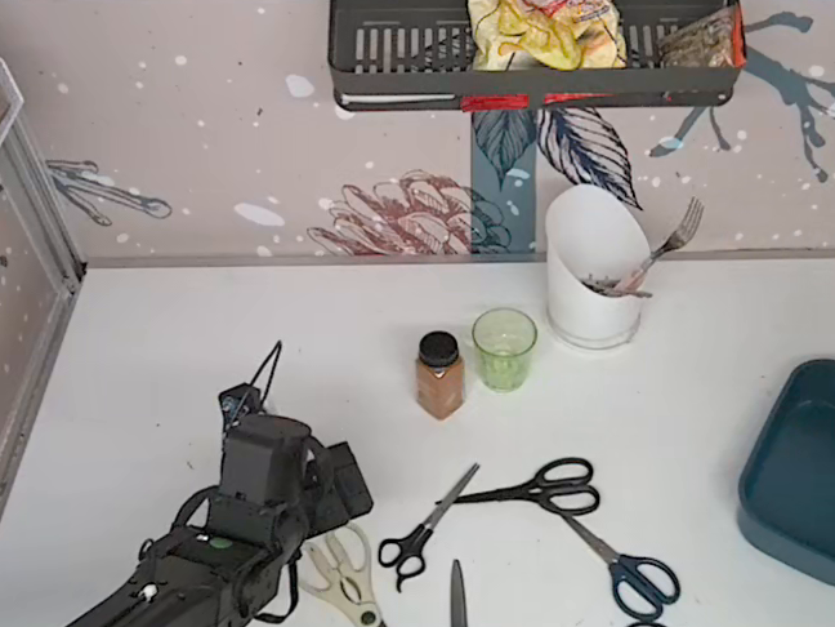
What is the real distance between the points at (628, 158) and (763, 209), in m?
0.195
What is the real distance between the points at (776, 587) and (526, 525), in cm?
25.7
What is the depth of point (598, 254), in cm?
108.1
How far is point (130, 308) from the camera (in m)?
1.212
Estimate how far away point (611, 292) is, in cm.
108.6
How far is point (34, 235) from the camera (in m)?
1.207
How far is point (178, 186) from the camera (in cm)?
119.9
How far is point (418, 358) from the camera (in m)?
1.016
